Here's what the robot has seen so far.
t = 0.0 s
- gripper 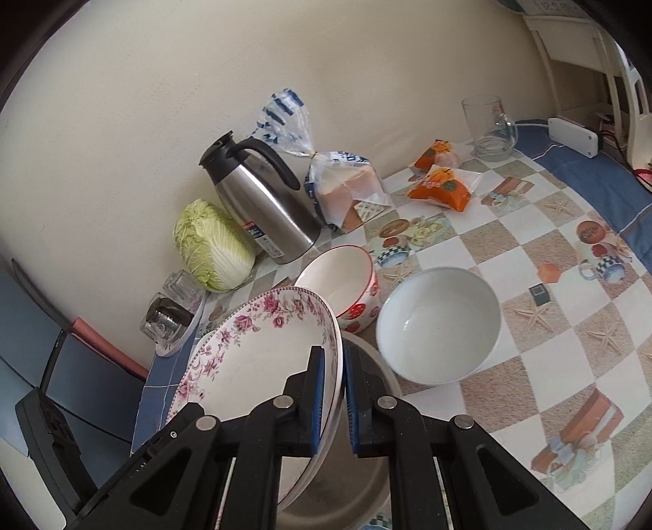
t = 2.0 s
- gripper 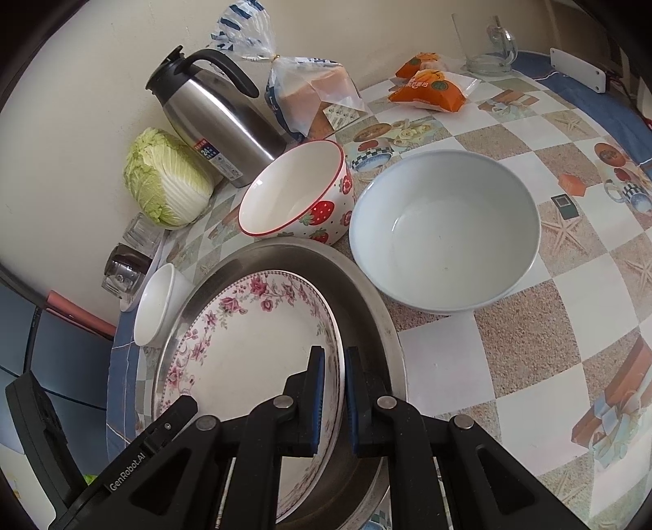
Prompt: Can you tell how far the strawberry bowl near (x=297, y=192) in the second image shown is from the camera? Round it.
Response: Approximately 26 cm.

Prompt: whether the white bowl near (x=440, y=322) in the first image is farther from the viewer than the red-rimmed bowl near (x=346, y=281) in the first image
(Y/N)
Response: N.

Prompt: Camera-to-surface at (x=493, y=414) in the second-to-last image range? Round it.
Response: Roughly 17 cm.

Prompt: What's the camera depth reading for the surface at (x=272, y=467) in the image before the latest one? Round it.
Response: Somewhere near 5 cm.

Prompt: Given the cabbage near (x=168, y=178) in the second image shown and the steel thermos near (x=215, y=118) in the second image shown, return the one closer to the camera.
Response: Going with the steel thermos.

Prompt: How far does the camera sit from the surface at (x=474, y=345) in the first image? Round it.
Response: About 20 cm.

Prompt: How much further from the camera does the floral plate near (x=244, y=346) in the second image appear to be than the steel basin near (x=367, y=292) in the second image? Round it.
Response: The floral plate near (x=244, y=346) in the second image is farther by 7 cm.

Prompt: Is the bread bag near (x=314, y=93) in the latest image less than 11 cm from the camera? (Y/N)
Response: N.

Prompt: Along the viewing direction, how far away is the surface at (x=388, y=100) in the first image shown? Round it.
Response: Close to 40 cm.

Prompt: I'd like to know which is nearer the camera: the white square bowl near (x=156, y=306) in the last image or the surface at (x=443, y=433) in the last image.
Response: The surface at (x=443, y=433) in the last image is closest.

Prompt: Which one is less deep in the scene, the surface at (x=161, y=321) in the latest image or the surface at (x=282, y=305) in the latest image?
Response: the surface at (x=282, y=305) in the latest image

